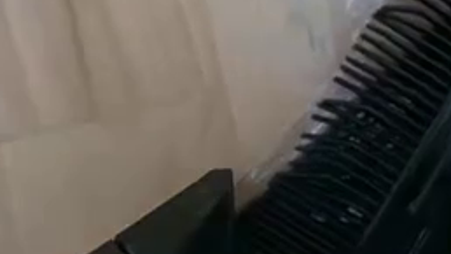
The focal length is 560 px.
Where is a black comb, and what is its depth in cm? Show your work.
Pixel: (324, 233)
Edges: (303, 141), (421, 218)
Size in the image = √((421 - 303)² + (218 - 141)²) = 141 px
True size ≈ 2.8 cm
Distance from the camera = focal length × true size / size in the image = 560 × 2.8 / 141 = 11.1 cm
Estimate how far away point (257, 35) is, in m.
0.120
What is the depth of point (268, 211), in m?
0.113
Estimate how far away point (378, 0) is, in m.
0.120
